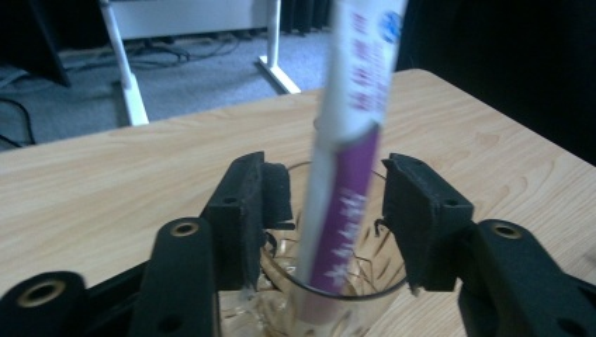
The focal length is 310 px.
How far does the camera sit from point [508, 97]?
A: 1023 mm
B: 539 mm
-> A: 1023 mm
How far apart are point [160, 52] and the white-and-purple tube at [343, 174] in real space, point to point?
A: 1929 mm
B: 6377 mm
C: 3507 mm
-> A: 1929 mm
Work out how far the white-and-purple tube at [343, 174] is from the camera's viewpoint.
A: 115 mm
B: 78 mm
C: 36 mm
D: 53 mm
-> A: 115 mm
